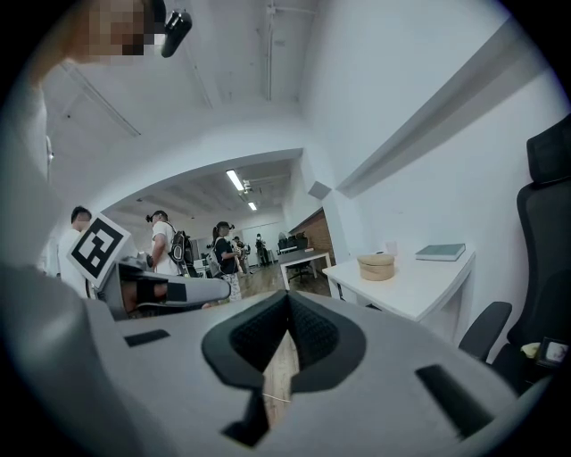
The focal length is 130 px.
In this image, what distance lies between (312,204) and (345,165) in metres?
1.344

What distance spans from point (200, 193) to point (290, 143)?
4142 millimetres

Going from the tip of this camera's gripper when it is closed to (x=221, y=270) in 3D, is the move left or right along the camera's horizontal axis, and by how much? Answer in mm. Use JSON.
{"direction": "left", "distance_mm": 991}

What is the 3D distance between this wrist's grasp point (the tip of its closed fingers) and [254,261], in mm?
5657

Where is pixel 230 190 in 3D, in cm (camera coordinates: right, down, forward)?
(-209.0, -126.9, 475.2)

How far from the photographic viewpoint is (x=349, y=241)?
1338 mm

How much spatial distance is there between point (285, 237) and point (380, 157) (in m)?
5.047

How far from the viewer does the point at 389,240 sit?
3.119 ft

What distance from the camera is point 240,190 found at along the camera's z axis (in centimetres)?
404.8

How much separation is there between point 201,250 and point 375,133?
6637 mm

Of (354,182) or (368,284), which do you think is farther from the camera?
(354,182)

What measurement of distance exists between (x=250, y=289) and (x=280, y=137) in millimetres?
3379

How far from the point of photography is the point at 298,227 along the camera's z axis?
14.678 feet

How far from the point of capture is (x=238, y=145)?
149.6 cm

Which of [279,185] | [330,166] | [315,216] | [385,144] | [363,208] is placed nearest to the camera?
[385,144]

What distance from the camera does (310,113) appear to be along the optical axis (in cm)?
142.6

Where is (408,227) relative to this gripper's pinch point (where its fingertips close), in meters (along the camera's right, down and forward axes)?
(0.863, -0.032, 0.643)

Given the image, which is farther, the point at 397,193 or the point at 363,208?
the point at 363,208

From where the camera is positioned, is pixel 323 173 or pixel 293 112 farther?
pixel 293 112

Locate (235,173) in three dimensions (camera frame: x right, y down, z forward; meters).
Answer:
(-1.241, -1.232, 3.028)

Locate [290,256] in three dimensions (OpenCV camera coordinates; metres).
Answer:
(0.078, 0.603, 2.448)

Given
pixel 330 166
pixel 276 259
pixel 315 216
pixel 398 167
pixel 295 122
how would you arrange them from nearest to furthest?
pixel 398 167 → pixel 330 166 → pixel 295 122 → pixel 315 216 → pixel 276 259

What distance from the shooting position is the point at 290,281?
3288 mm

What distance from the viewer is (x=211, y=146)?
57.77 inches

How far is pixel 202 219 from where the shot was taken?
18.151 ft

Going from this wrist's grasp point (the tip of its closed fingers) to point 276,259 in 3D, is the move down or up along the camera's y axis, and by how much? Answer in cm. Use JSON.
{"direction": "down", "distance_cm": 141.5}

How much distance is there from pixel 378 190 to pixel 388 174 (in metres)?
0.170
